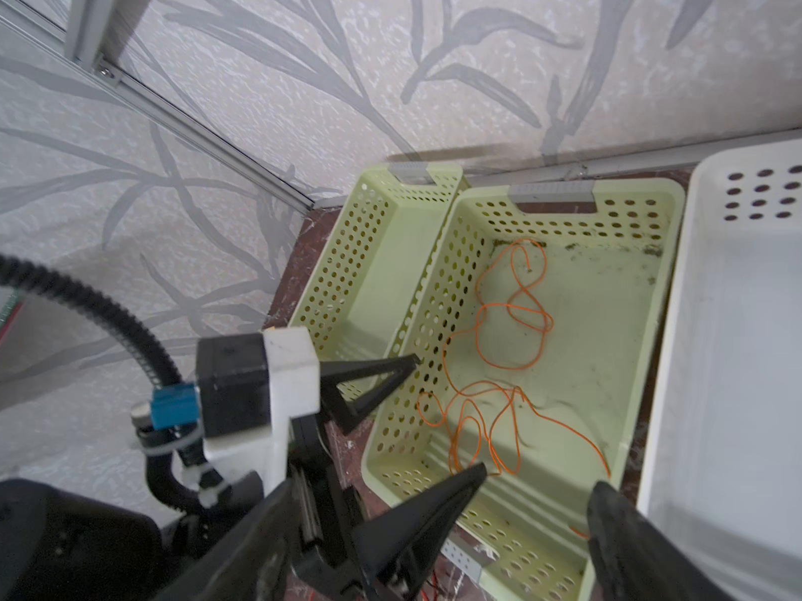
Tell me whether the jaws would still fall short of the pale green perforated plastic basket at pixel (610, 251) once pushed 60 cm along their axis.

No.

How far would the fingers have to move in a straight line to touch the white basket at pixel (787, 489)?

26.5 cm.

Which direction, left or right, aligns the end effector with the pale green perforated plastic basket at pixel (610, 251)?

Right.

